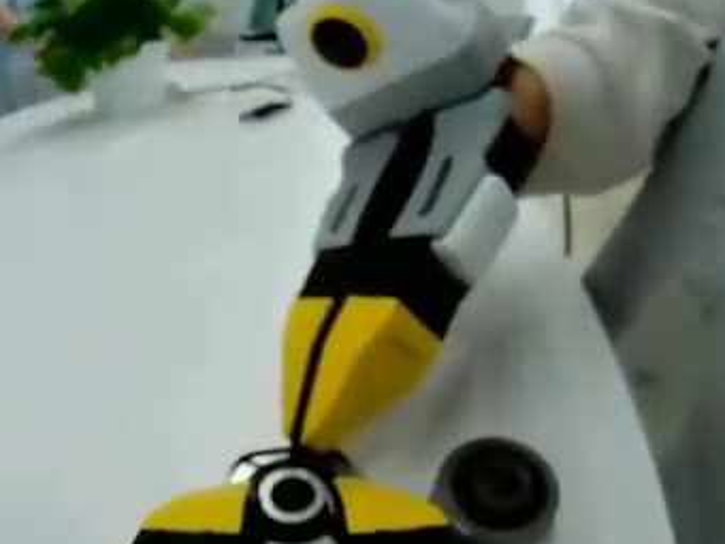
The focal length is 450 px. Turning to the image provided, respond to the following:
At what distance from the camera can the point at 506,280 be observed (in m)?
0.264

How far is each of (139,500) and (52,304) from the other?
150 millimetres

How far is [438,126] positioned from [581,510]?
14.9 centimetres

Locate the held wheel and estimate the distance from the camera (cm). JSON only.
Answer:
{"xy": [295, 498], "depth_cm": 11.5}

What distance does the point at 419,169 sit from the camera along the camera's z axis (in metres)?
0.175

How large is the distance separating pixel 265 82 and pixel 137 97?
0.339 m

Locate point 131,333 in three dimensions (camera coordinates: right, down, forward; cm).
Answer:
(-11.4, 3.1, 20.3)

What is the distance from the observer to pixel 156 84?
0.701 metres

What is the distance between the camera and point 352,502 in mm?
98

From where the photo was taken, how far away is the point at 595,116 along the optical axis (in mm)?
193

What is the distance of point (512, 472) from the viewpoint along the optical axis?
12.8cm

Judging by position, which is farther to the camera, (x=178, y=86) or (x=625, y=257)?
(x=178, y=86)

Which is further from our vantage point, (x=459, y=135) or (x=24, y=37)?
(x=24, y=37)

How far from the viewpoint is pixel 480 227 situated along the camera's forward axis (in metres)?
0.132

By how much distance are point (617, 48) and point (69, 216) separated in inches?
16.04

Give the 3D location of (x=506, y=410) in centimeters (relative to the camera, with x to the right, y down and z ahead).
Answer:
(6.1, 5.7, 17.7)

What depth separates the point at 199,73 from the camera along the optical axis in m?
1.169

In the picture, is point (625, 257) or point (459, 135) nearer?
point (459, 135)
